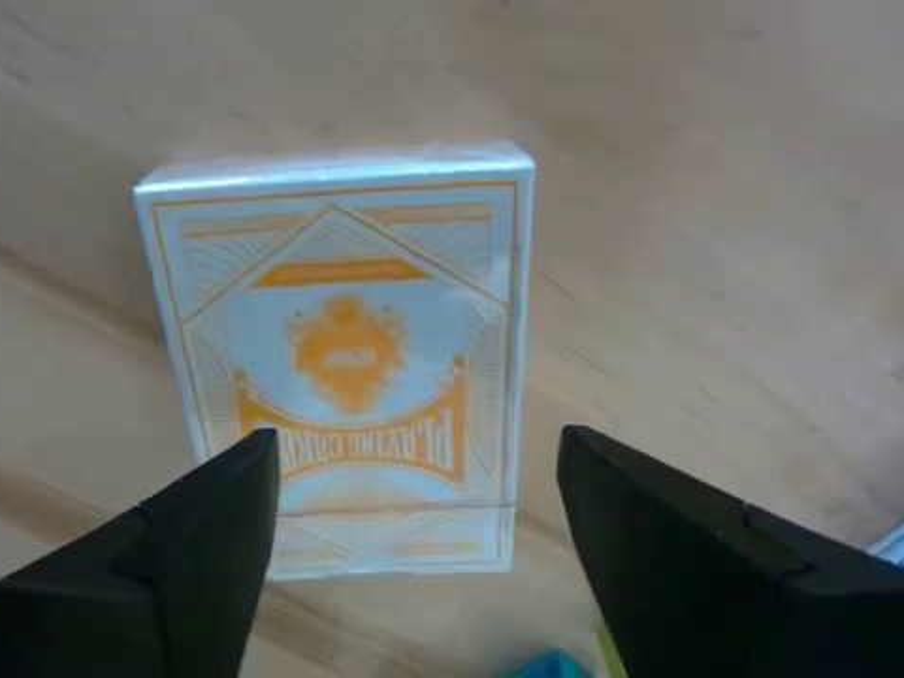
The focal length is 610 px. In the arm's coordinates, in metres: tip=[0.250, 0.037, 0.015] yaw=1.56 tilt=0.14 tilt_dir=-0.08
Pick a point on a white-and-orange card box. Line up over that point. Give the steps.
White-and-orange card box: at (339, 260)
Going straight down, the gripper lands at: (421, 417)
Gap right in the image ≈ -0.014 m
Gap up in the image ≈ 0.033 m
Image right, in the arm's axes = (cos(yaw), sin(yaw)) = (cos(1.56), sin(1.56)) = (0.011, 1.000)
Image up, in the arm's axes = (-sin(yaw), cos(yaw)) = (-1.000, 0.011)
Move = gap right × image right + gap up × image up = -0.014 × (0.011, 1.000) + 0.033 × (-1.000, 0.011) = (-0.033, -0.014) m
Target = tip + move = (0.250, 0.037) + (-0.033, -0.014) = (0.217, 0.023) m
Distance to move = √((-0.033)² + (-0.014)²) = 0.036 m
Already lined up (within 0.02 m)? 0.036 ≥ 0.02, so no
